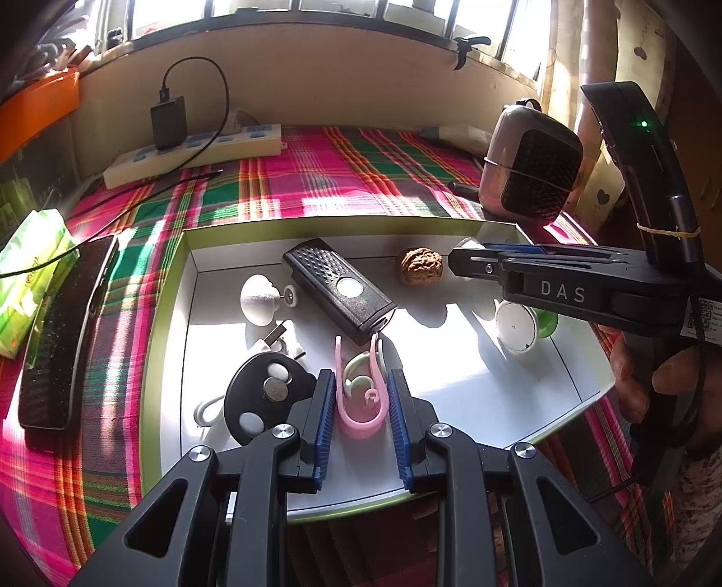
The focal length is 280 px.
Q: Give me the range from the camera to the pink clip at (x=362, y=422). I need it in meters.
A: 0.103 m
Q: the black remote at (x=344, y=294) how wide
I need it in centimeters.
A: 2.9 cm
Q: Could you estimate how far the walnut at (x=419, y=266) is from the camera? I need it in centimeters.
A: 16.2 cm
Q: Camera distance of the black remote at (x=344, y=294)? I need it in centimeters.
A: 13.9 cm
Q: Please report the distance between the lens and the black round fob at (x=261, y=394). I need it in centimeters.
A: 9.9 cm
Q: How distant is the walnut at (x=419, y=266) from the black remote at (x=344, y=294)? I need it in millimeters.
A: 53 mm
